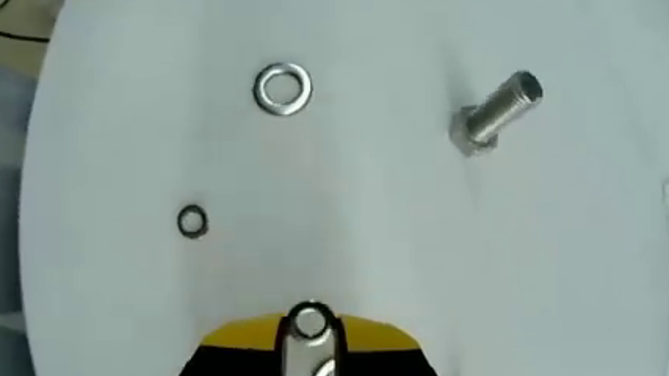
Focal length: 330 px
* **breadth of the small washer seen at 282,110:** 34 millimeters
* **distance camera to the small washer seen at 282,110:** 188 millimeters
